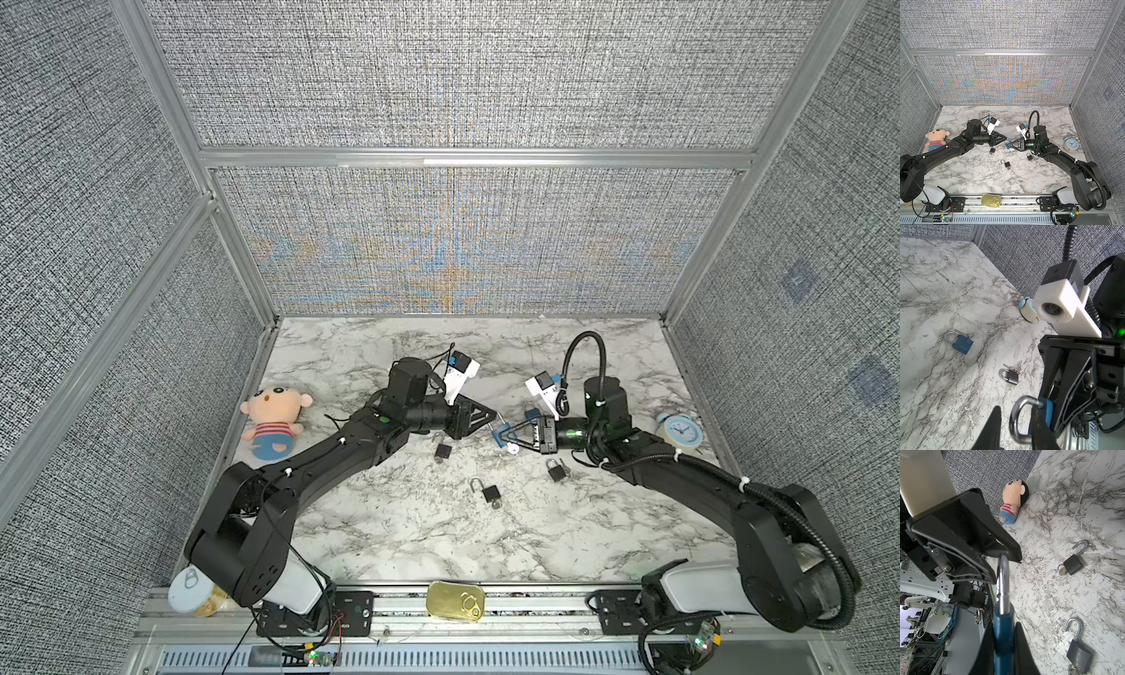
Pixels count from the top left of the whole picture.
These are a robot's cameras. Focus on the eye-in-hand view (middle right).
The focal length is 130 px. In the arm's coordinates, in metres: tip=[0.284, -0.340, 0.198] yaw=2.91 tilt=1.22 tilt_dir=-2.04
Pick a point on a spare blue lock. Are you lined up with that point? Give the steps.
Spare blue lock: pixel (962, 343)
Where the gripper would land if it went straight down: (1014, 413)
Gap right in the picture: about -0.031 m
Gap up in the picture: about 0.161 m
Picture right, in the arm's axes = (cos(yaw), sin(yaw)) = (cos(2.91), sin(2.91)) = (-0.973, 0.230)
Picture up, in the arm's axes = (-sin(yaw), cos(yaw)) = (-0.230, -0.973)
Move = gap right * picture right + gap up * picture up = -0.031 * (-0.973, 0.230) + 0.161 * (-0.230, -0.973) = (-0.007, -0.164) m
Goal = tip + move = (0.284, -0.340) + (-0.007, -0.164) = (0.277, -0.504) m
Length of the move = sqrt((-0.007)^2 + (-0.164)^2) = 0.164 m
Lined up (within 0.02 m)? 0.164 >= 0.02, so no
